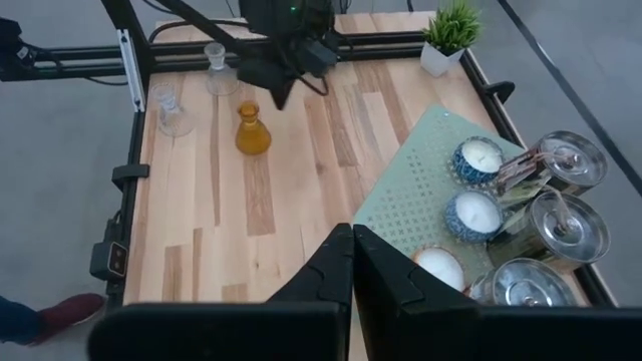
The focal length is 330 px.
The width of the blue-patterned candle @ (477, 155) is 6.0 centimetres.
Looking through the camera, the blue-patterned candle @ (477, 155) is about 42.4 centimetres away.
